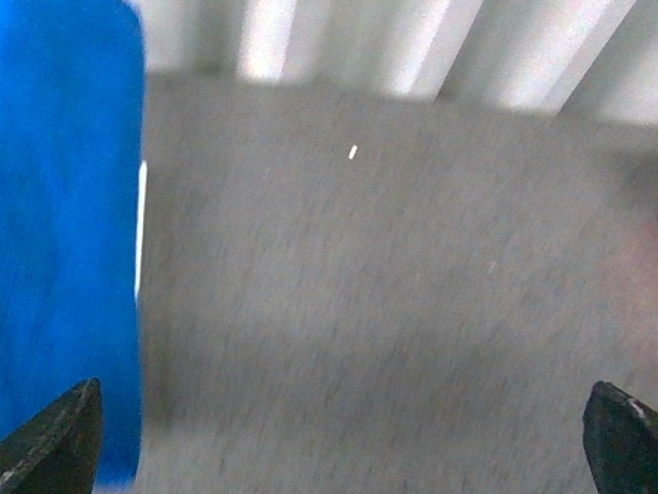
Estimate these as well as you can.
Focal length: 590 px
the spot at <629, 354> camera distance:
50.1 cm.
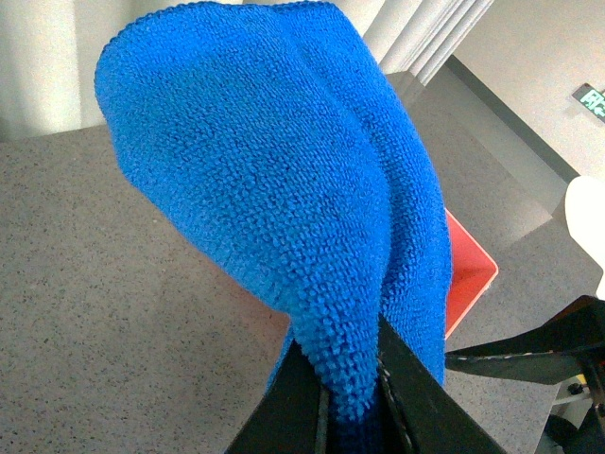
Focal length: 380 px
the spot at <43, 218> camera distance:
39.3 cm.
